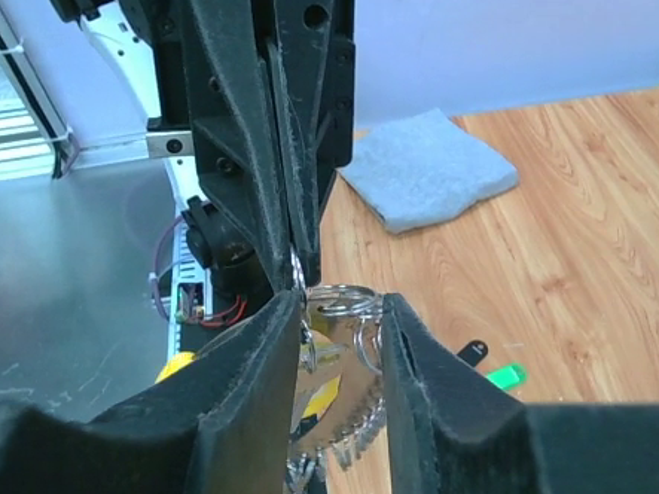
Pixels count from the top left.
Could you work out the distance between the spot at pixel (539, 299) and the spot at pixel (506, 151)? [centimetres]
They're about 25 cm apart.
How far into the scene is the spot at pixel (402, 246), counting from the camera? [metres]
Estimated at 0.70 m.
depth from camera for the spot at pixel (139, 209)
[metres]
Close to 0.78 m.
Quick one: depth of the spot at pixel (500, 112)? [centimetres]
The spot at pixel (500, 112) sits about 85 cm away.
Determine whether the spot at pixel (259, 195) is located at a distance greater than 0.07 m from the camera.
Yes
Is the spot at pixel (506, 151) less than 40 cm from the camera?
No
